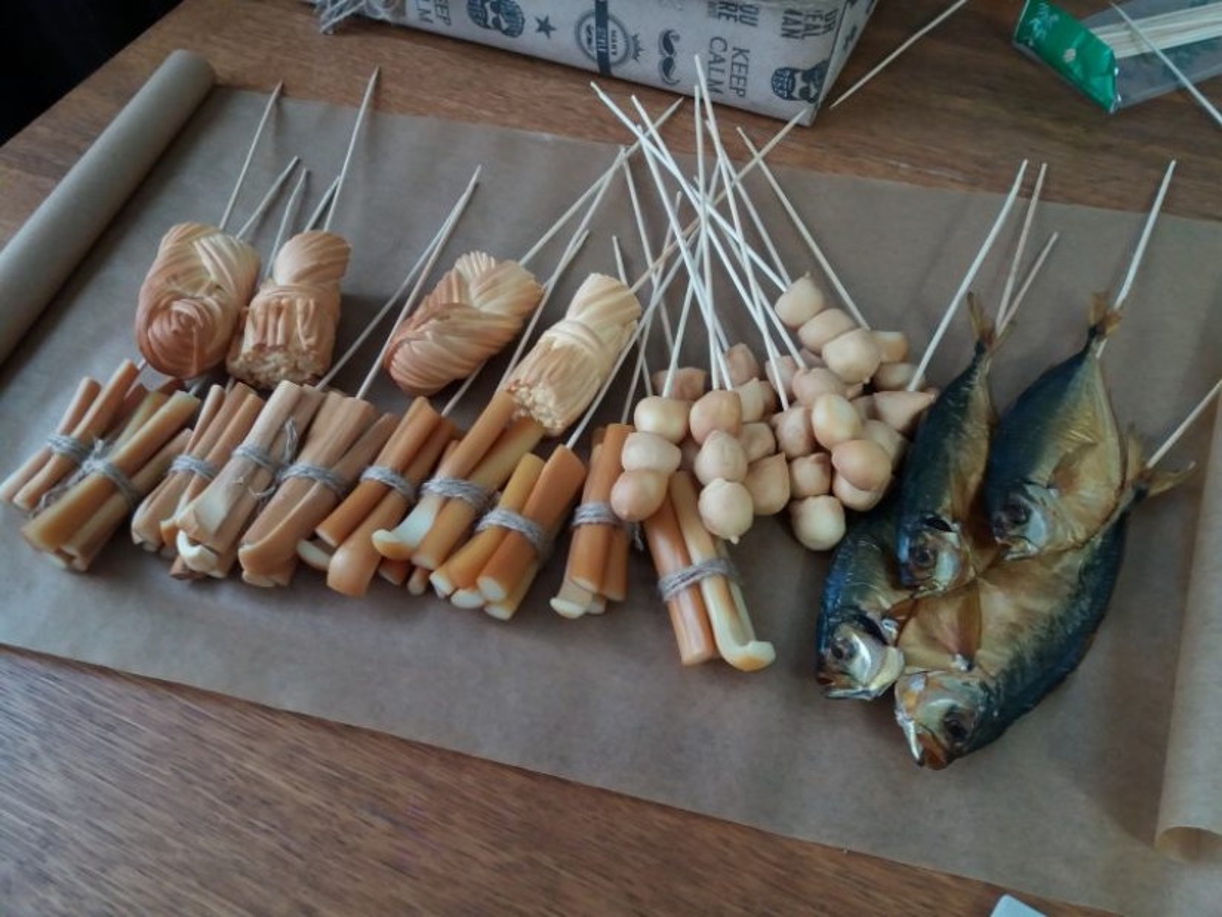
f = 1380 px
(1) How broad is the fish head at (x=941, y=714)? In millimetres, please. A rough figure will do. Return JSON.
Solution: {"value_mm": 43}
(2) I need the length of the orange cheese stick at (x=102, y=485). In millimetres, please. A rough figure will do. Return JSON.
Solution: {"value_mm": 109}
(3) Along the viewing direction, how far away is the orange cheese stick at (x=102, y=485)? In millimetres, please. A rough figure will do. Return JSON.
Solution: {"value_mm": 691}
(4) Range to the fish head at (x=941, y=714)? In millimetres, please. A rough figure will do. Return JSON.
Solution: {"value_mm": 602}
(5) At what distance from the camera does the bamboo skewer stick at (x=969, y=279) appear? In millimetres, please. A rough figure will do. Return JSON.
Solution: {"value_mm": 784}
